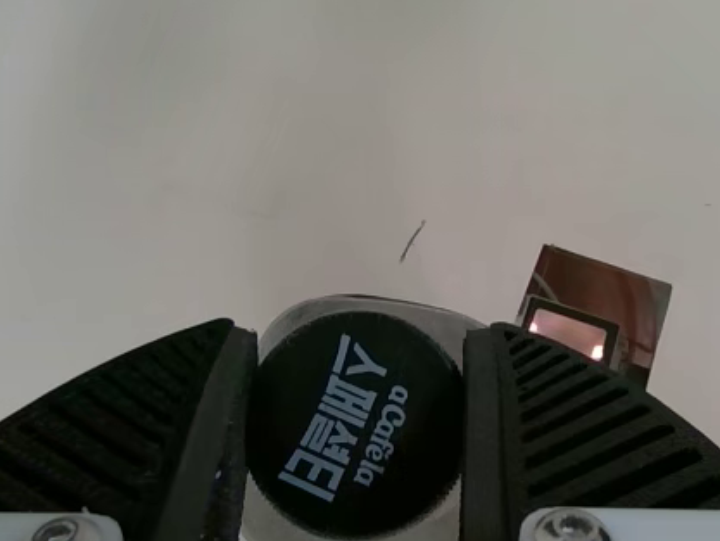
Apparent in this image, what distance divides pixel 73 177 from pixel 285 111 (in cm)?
10.7

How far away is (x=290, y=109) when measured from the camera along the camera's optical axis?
333 mm

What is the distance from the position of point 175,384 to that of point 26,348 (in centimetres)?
23.7

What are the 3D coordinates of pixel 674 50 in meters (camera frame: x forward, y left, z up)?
(0.321, -0.155, 0.108)

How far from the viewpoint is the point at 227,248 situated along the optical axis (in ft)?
1.031

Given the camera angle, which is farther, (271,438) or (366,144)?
(366,144)

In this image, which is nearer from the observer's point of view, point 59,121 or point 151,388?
point 151,388

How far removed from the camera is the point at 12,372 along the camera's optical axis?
0.306 metres

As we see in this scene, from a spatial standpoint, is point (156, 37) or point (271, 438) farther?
point (156, 37)

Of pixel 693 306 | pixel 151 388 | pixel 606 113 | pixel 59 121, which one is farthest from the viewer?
pixel 59 121

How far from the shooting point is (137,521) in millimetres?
79

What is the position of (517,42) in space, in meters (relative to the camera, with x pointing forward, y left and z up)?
(0.332, -0.079, 0.114)

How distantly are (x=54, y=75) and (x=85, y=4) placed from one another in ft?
0.145

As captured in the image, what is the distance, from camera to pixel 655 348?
0.279 metres

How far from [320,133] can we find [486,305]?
115mm

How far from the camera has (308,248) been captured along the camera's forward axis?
31.0cm

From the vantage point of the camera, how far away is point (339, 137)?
0.326 metres

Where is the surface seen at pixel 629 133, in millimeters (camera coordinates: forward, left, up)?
(310, -128, 65)

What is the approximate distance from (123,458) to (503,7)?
1.026 ft

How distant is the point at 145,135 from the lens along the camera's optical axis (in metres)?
0.337

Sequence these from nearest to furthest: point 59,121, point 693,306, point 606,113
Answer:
point 693,306 < point 606,113 < point 59,121

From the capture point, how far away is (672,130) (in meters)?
0.308

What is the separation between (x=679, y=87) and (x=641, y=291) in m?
0.106
